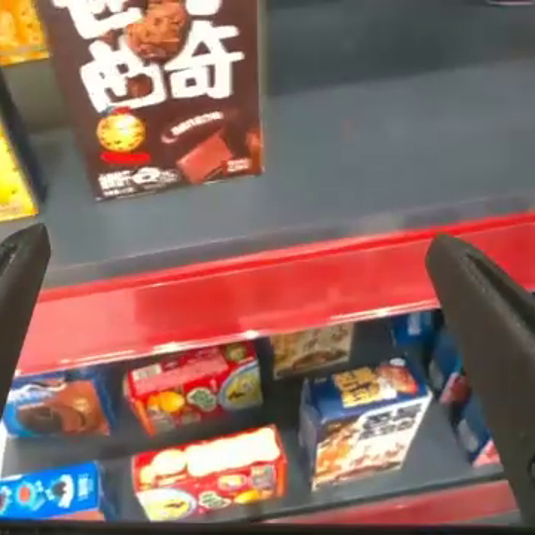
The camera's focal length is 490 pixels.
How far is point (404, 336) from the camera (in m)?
0.586
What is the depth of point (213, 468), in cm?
43.7
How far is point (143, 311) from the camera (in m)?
0.211
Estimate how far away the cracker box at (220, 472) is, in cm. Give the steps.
True span ≈ 13.9 cm
Opposite edges: (135, 491), (286, 459)
Span in the image = √((286 − 135)² + (491 − 459)²) = 154 px
Distance from the camera = focal length × true span ÷ span in the image = 490 × 13.9 ÷ 154 = 44.2 cm
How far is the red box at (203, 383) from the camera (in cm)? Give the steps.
True span ≈ 13.8 cm
Opposite edges: (130, 403), (258, 369)
Span in the image = √((258 − 130)² + (403 − 369)²) = 132 px
Distance from the camera = focal length × true span ÷ span in the image = 490 × 13.8 ÷ 132 = 51.2 cm
